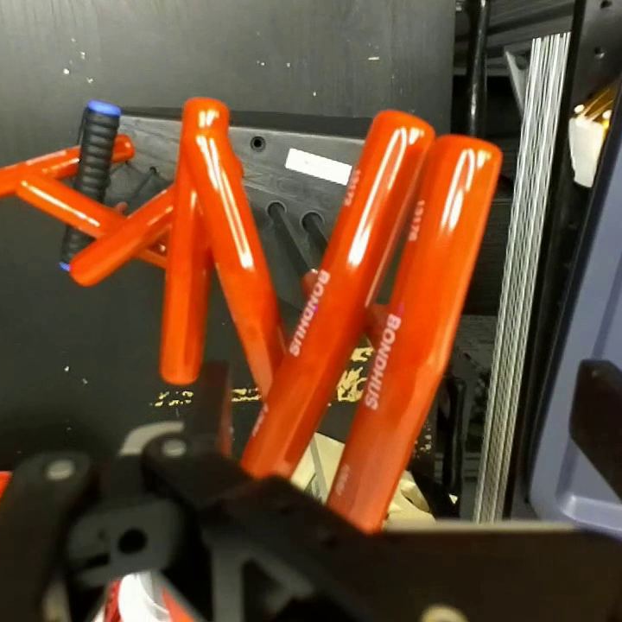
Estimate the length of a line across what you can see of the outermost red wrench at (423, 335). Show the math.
True size ≈ 1.9 cm
Edge pixels: (383, 324), (452, 344)
Size in the image = √((452 − 383)² + (344 − 324)²) = 72 px
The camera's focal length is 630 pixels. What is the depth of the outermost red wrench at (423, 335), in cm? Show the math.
Distance from the camera = focal length × true size / size in the image = 630 × 1.9 / 72 = 16.6 cm
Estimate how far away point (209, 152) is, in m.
0.193
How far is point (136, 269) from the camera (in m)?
0.472
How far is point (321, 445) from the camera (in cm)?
50.4
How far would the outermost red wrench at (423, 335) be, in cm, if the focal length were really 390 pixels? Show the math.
Distance from the camera = focal length × true size / size in the image = 390 × 1.9 / 72 = 10.3 cm
